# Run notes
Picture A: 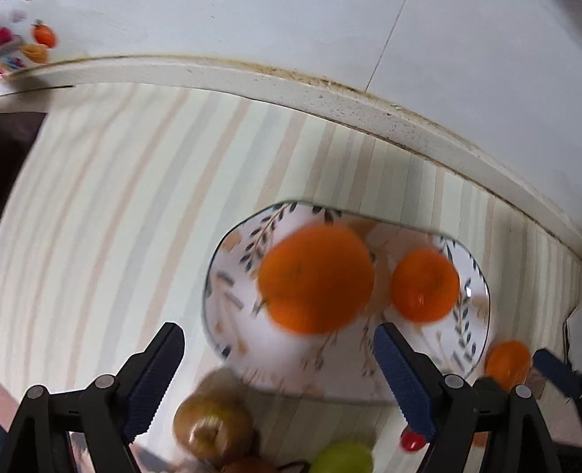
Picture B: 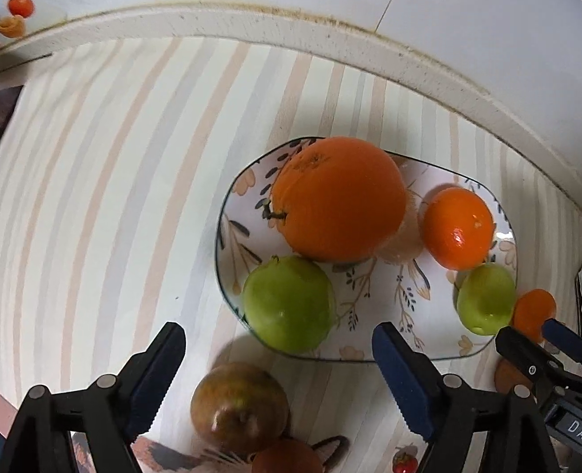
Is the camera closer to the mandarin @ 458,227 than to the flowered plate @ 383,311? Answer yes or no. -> yes
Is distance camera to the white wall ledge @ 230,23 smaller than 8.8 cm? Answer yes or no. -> no
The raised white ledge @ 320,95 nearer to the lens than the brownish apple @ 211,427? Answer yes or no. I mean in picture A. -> no
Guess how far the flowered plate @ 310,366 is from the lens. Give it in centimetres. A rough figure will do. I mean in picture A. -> 21 cm
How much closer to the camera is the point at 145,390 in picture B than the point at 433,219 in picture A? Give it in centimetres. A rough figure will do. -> 20 cm
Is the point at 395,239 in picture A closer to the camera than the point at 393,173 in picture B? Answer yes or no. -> no
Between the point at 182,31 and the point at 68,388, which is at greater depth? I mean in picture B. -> the point at 182,31
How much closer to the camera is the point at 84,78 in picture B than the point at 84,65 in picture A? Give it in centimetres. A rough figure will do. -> 4 cm
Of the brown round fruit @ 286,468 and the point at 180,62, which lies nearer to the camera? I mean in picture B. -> the brown round fruit @ 286,468
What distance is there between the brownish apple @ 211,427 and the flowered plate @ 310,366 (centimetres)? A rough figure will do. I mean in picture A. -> 10 cm
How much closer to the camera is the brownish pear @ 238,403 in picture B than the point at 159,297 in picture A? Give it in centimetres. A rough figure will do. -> 9 cm
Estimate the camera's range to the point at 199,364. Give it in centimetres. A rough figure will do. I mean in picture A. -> 22 cm
